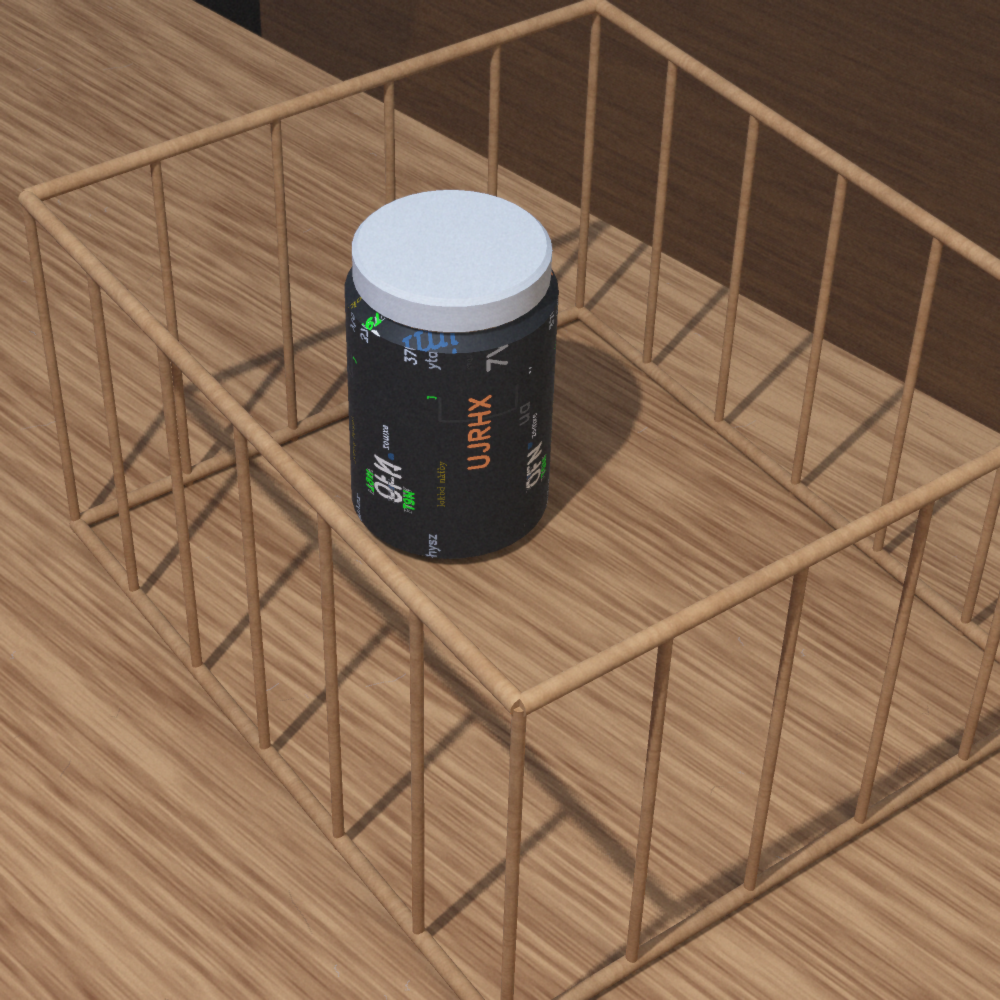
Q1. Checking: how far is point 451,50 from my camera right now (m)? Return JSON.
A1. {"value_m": 0.783}

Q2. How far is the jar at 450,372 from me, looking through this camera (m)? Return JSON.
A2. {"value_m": 0.733}

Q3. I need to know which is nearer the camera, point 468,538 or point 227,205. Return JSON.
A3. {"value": "point 468,538"}

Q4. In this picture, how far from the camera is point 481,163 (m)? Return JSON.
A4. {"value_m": 1.013}

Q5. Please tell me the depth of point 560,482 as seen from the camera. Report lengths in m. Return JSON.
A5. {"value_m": 0.837}

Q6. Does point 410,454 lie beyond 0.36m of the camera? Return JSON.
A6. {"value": true}

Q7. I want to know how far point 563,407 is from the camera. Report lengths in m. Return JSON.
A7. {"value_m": 0.873}

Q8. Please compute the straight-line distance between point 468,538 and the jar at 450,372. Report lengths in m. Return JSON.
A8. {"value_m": 0.081}

